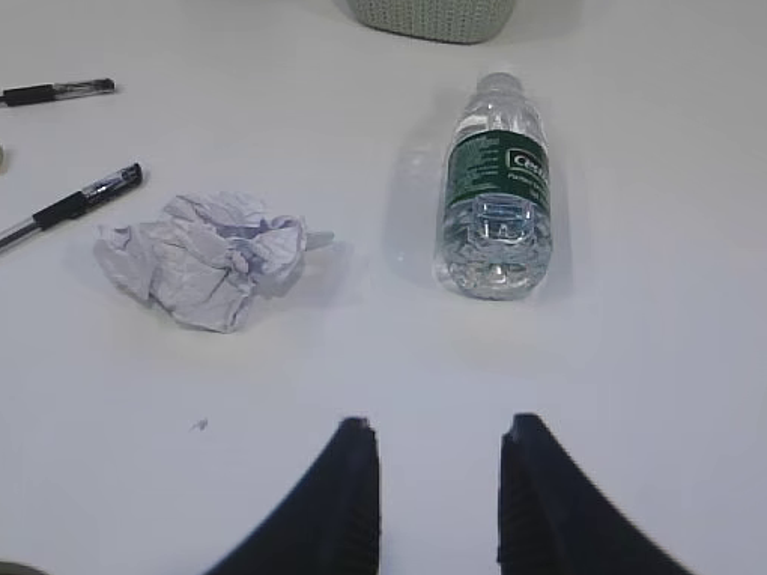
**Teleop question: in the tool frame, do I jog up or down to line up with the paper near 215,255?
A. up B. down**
B. down

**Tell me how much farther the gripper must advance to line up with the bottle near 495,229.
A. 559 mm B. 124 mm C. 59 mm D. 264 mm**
D. 264 mm

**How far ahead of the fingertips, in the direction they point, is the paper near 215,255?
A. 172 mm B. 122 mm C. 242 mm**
C. 242 mm

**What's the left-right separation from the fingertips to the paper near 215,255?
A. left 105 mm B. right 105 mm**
A. left 105 mm

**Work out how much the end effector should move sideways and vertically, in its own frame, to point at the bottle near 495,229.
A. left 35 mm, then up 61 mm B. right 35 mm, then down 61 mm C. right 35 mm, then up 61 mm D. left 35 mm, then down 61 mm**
B. right 35 mm, then down 61 mm

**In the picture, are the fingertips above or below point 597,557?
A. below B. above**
B. above

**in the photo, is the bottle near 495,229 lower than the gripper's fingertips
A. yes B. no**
B. no

